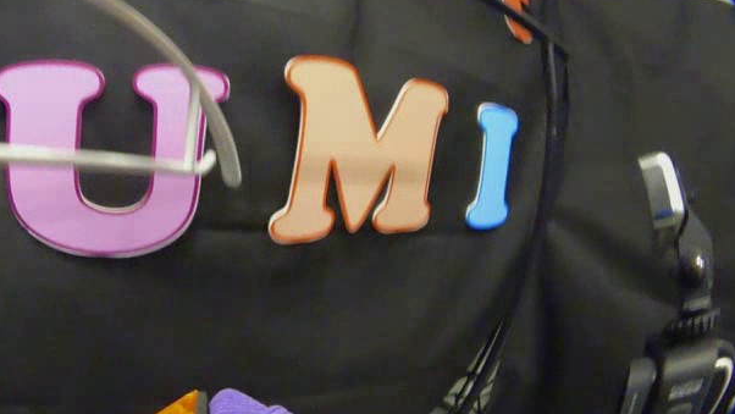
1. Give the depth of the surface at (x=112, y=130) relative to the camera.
39 centimetres.
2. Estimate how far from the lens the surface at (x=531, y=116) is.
84 centimetres.
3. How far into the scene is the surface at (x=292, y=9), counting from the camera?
50 centimetres.
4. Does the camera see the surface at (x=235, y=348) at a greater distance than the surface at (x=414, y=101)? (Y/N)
N.
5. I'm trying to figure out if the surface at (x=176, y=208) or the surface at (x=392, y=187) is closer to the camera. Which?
The surface at (x=176, y=208).
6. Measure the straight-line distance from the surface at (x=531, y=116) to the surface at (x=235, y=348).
81 centimetres.
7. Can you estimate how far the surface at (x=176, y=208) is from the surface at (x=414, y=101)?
42 centimetres.
